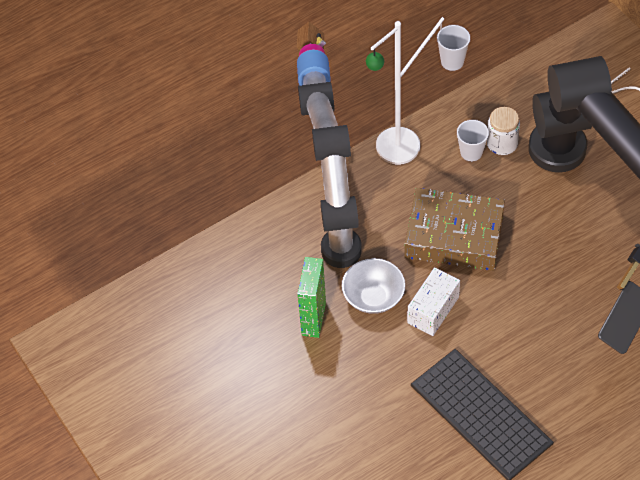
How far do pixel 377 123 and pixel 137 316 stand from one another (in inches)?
53.82

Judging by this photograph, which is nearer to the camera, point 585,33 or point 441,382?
point 441,382

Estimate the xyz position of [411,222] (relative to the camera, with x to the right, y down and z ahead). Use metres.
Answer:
(0.205, -0.039, 3.714)

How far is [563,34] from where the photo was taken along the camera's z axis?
407.3cm

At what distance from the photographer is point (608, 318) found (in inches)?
134.66

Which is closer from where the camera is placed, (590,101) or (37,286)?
(590,101)

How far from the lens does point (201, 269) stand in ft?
12.271

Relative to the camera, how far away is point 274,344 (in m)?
3.626

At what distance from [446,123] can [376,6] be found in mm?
1207

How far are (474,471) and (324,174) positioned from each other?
711mm

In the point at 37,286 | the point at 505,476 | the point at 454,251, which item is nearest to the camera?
the point at 505,476

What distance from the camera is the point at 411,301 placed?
358.8cm

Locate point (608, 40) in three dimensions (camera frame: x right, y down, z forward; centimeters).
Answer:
(70.6, -48.8, 405.7)

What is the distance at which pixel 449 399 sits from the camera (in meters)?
3.520

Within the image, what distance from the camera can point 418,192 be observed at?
375.8cm

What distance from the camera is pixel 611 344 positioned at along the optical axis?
11.188 ft

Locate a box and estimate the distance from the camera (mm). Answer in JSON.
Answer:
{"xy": [454, 229], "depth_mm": 3700}

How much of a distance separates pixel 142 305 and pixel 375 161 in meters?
0.650
